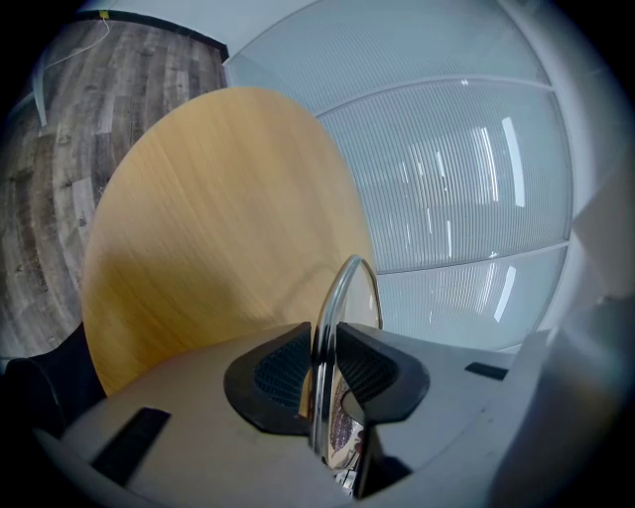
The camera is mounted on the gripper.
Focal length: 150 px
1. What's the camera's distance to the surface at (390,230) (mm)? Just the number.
841
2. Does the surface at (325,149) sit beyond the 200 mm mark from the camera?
Yes.
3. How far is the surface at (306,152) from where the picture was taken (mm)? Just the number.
259
